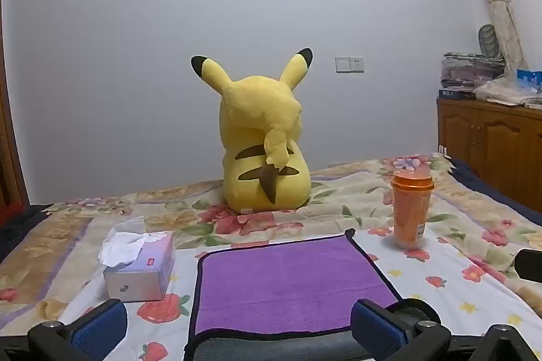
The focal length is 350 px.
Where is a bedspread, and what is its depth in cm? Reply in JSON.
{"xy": [46, 270], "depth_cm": 62.9}
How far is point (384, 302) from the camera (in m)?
0.45
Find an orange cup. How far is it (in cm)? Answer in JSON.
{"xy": [413, 186], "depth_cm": 54.7}
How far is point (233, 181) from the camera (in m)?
0.89
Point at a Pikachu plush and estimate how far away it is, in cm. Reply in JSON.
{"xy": [265, 169], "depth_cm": 83.1}
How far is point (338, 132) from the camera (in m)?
1.88
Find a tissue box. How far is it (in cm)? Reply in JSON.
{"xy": [143, 281], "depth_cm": 50.2}
